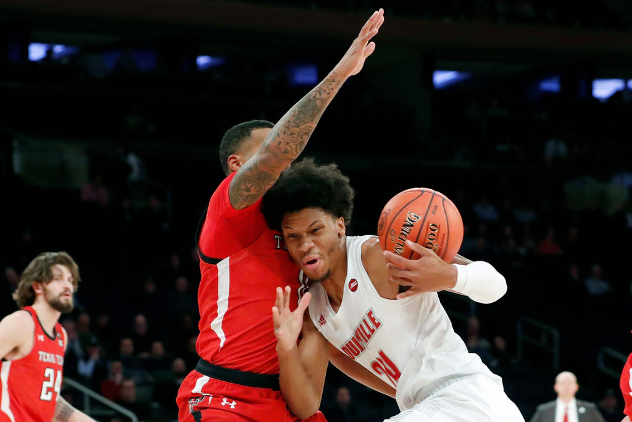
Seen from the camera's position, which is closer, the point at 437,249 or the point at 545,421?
the point at 437,249

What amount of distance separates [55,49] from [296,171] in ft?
59.4

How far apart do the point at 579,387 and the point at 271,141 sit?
1178cm

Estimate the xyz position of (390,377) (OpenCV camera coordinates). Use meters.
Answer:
(0.35, 0.79, 4.23)

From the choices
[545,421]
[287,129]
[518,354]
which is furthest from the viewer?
[518,354]

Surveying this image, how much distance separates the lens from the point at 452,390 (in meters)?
3.91

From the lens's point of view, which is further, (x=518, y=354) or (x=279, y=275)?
(x=518, y=354)

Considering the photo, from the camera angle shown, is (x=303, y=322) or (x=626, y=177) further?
(x=626, y=177)

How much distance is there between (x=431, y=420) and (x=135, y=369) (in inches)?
311

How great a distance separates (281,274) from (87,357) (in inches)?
296

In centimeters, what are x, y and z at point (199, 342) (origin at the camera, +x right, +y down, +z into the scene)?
(-55, 62, 418)

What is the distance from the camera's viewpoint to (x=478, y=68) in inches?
909

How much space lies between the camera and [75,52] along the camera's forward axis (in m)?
20.9

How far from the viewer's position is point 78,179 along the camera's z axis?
15.7 metres

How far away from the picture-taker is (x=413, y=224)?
3949mm

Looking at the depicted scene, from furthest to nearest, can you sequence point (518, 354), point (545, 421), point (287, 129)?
1. point (518, 354)
2. point (545, 421)
3. point (287, 129)

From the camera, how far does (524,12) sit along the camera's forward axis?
64.7 feet

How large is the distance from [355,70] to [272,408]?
1.57 metres

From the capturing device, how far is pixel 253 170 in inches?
148

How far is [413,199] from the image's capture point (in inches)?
160

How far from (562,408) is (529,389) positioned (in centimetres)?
426

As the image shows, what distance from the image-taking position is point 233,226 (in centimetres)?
393

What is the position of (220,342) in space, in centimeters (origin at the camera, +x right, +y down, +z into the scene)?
(-44, 60, 405)
